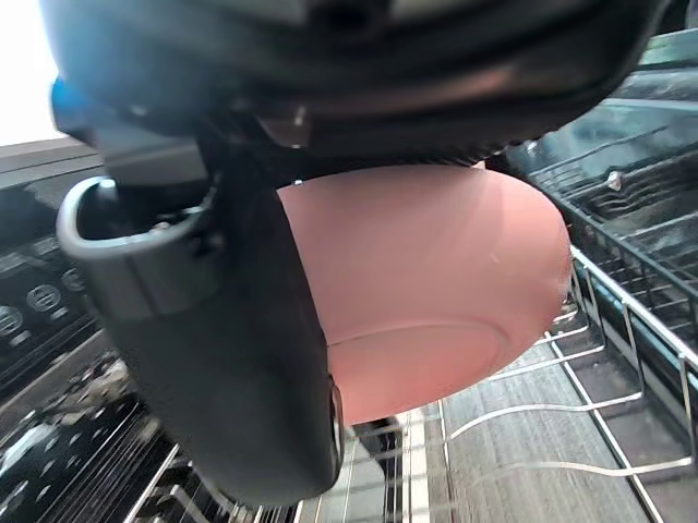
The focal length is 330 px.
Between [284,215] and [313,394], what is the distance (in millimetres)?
38

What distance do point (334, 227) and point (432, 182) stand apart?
0.027m

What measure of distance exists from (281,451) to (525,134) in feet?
0.262

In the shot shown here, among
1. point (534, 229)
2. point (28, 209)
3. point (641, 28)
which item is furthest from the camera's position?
point (28, 209)

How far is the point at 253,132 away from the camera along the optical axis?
0.056m

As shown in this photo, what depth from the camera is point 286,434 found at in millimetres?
68

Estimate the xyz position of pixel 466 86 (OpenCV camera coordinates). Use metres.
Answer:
(0.017, -0.027, 0.050)

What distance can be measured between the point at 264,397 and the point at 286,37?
5.8 cm

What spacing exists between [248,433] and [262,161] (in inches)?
2.07

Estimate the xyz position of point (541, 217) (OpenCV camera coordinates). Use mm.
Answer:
(52, -13, 92)

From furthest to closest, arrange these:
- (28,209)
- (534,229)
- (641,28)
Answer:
1. (28,209)
2. (534,229)
3. (641,28)

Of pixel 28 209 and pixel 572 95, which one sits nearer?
pixel 572 95

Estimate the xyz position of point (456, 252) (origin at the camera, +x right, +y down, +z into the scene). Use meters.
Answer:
(0.027, -0.003, 0.087)

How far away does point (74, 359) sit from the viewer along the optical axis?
0.230m

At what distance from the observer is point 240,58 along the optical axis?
0.045 meters

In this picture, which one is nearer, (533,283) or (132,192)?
(132,192)

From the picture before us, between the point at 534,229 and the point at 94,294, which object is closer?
the point at 94,294

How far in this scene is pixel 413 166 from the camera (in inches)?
3.23

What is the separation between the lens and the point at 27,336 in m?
0.205

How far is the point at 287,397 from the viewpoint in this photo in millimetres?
63

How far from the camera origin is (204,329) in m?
0.052

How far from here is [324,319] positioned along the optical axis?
0.082 m
